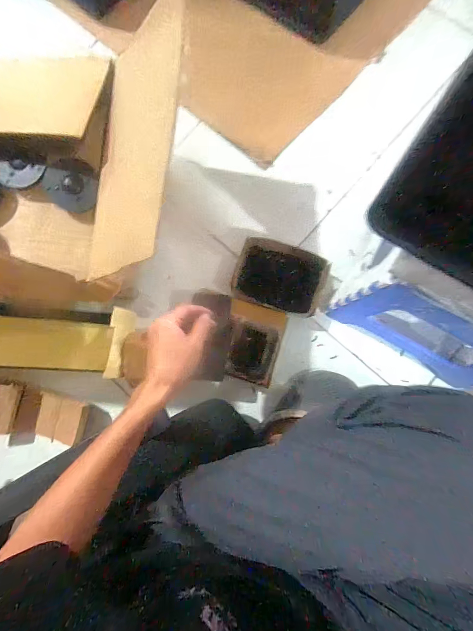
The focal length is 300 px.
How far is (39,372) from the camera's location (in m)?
0.668

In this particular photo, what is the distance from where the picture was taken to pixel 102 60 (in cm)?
52.8

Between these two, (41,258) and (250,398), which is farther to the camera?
(250,398)

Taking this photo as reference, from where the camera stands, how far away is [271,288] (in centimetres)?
65.3

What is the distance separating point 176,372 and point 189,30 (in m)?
0.930

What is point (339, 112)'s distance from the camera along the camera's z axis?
71.4 centimetres

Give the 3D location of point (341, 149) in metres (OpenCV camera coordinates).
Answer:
(0.240, -0.383, 0.693)

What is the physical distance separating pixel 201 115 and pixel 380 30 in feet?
1.659

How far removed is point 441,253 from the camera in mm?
347

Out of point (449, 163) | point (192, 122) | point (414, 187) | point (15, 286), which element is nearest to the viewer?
point (449, 163)

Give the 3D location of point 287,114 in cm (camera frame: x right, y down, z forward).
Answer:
(15.5, -61.3, 91.3)

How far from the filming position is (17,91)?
50.7cm

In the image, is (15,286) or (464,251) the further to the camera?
(15,286)

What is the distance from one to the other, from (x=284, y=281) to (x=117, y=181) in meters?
0.373

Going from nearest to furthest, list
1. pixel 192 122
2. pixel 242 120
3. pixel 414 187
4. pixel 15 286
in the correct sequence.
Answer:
pixel 414 187
pixel 15 286
pixel 192 122
pixel 242 120

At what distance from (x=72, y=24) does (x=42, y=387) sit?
1.057m

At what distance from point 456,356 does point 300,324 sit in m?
0.317

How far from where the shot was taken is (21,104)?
0.503 metres

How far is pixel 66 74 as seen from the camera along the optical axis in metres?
0.517

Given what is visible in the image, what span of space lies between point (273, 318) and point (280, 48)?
2.458 ft

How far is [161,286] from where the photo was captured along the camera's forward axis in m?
0.691

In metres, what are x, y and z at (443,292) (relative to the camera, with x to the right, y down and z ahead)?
(0.256, -0.029, 0.378)
